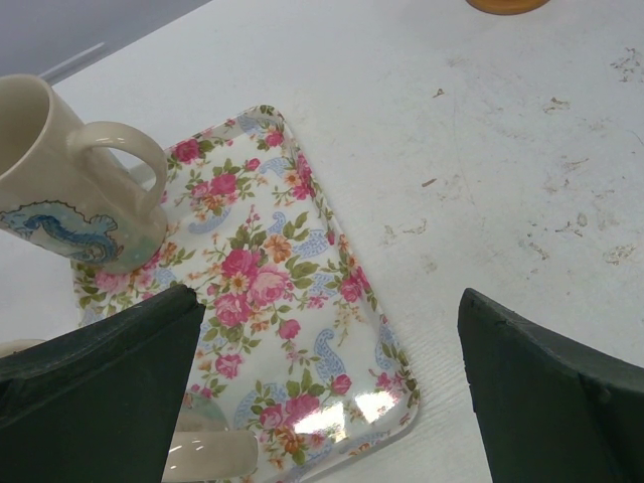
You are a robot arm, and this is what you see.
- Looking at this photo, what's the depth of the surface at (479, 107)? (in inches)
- 14.2in
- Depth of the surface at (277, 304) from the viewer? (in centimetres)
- 32.3cm
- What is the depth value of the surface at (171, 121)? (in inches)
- 17.2in
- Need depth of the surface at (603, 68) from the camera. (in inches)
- 13.7in
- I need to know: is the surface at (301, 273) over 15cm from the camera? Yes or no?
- Yes
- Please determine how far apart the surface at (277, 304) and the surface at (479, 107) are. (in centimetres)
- 23.2cm
